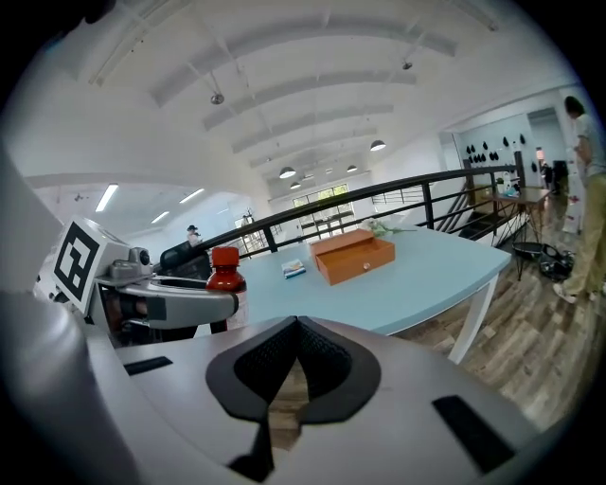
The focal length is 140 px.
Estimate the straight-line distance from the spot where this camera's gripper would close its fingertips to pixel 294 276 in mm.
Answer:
444

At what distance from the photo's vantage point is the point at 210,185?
2966 millimetres

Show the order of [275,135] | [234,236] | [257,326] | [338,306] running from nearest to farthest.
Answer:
[257,326] < [338,306] < [234,236] < [275,135]

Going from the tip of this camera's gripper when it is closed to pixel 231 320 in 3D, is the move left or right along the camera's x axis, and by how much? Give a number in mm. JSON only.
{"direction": "left", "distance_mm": 60}

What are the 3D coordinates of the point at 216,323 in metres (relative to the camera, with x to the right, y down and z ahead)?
(-0.081, 0.074, 0.115)

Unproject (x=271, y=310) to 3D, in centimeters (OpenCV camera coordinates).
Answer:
(-8.4, 18.2, 38.3)

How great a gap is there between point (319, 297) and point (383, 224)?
550 mm

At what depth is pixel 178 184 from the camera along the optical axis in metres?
2.104

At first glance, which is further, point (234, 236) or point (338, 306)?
point (234, 236)

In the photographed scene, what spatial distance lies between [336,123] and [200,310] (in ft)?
17.296

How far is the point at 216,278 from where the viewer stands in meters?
0.128

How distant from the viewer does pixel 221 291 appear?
0.121 metres

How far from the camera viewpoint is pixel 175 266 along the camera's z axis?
96.4 cm

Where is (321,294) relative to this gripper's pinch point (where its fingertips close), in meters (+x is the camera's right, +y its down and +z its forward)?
(0.066, 0.083, 0.284)

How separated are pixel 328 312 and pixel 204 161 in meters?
3.931

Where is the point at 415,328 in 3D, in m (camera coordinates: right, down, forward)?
(0.232, 0.166, 0.219)

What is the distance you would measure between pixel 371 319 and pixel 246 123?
4.308m

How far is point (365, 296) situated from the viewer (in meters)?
0.321

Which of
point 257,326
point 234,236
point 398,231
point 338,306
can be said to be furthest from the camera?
point 234,236

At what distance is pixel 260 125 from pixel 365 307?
439.2 cm

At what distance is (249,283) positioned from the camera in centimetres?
60.2

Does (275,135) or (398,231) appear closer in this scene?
(398,231)

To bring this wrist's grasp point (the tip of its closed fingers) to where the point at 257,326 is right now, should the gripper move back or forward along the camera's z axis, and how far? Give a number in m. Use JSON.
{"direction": "back", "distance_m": 0.019}

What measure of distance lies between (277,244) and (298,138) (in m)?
4.366

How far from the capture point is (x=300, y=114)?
2946 mm

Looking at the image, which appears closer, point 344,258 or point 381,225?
point 344,258

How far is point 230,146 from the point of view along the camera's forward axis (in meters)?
3.325
